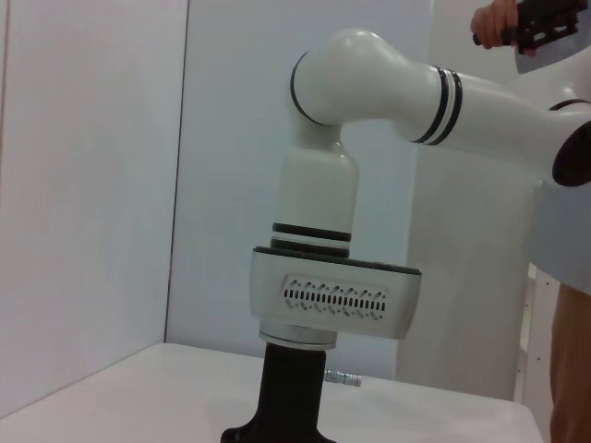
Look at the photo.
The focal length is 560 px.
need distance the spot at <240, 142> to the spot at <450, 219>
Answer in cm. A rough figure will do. 116 centimetres
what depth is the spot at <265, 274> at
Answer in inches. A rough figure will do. I'd say 17 inches.
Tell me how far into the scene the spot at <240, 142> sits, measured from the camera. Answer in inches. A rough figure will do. About 37 inches.
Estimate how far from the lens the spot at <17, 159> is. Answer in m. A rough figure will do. I'd estimate 0.57 metres.
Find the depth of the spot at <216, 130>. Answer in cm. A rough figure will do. I'd say 93 centimetres.
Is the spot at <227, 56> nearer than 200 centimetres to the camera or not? Yep.
